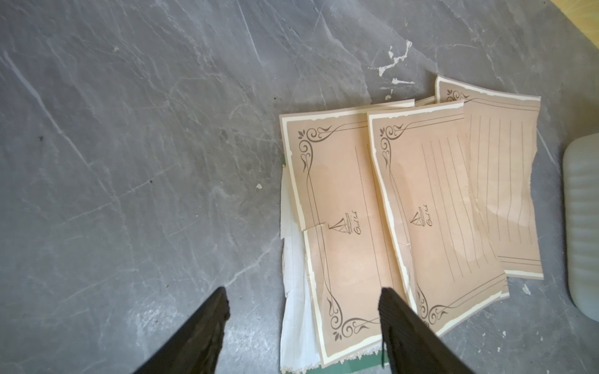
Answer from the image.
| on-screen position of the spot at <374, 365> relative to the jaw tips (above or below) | below |
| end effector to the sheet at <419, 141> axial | 126 millimeters |
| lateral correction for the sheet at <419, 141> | right |
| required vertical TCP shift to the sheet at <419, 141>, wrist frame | up by 32 millimeters |
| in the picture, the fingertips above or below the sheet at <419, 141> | below |
